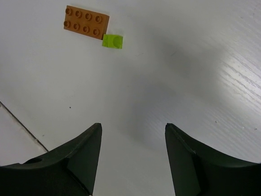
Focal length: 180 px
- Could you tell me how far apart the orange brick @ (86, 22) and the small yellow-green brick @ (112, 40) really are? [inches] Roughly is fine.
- 2 inches or so.
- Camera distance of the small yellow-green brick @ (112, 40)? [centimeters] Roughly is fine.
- Roughly 22 centimeters from the viewpoint.
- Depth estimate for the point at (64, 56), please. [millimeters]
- Roughly 272 millimeters from the viewpoint.
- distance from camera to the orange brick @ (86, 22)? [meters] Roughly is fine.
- It's 0.24 meters away.
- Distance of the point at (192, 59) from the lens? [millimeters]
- Roughly 201 millimeters from the viewpoint.
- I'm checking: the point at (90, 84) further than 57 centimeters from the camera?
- No.
